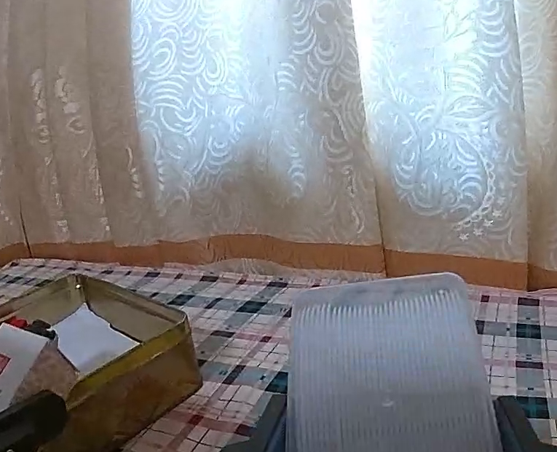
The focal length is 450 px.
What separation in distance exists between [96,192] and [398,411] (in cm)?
58.0

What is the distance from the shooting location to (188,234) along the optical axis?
53.7 centimetres

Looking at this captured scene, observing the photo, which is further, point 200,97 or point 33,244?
point 33,244

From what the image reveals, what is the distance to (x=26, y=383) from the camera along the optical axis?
0.144 meters

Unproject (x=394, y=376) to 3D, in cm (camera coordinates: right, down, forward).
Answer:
(2.8, 3.7, 10.4)

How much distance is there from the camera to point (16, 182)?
2.132 ft

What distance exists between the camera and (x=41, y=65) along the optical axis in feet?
1.838

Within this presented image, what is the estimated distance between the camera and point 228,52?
487 millimetres

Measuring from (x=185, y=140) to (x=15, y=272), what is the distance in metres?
0.376

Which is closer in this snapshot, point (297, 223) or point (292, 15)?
point (292, 15)

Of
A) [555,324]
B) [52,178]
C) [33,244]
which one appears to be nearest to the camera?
[555,324]

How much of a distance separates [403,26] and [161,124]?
278 millimetres

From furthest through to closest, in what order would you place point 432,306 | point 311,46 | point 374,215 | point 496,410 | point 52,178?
point 52,178 → point 374,215 → point 311,46 → point 432,306 → point 496,410

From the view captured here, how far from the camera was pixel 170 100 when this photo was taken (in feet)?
1.591

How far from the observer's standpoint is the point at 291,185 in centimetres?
46.7

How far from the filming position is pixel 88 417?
0.744 ft

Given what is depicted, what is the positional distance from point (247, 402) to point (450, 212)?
10.11 inches

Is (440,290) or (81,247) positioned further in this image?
(81,247)

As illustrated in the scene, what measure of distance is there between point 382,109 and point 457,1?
0.125 meters

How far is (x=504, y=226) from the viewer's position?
380 millimetres

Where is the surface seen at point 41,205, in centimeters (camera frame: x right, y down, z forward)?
(-37.7, -4.4, 63.6)

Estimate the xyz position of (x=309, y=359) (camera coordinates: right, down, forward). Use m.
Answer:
(0.008, 0.036, 0.116)

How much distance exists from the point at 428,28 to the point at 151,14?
0.298 m
